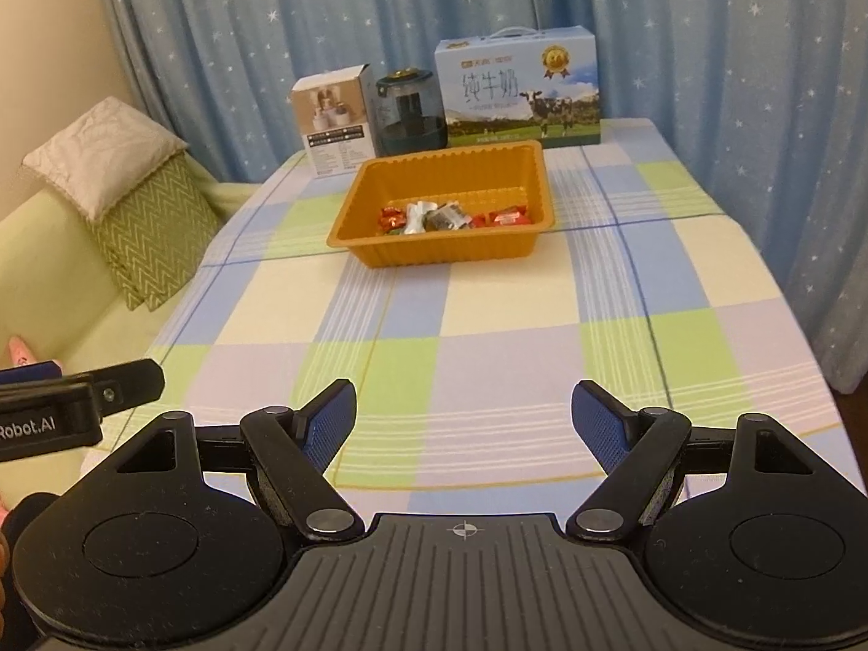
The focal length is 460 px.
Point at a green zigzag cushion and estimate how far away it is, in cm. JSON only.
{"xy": [152, 239], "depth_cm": 116.6}
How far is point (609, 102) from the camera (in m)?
0.915
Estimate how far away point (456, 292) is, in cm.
53.8
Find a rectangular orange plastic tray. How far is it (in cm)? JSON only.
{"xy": [487, 178], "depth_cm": 68.4}
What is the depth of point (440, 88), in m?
0.760
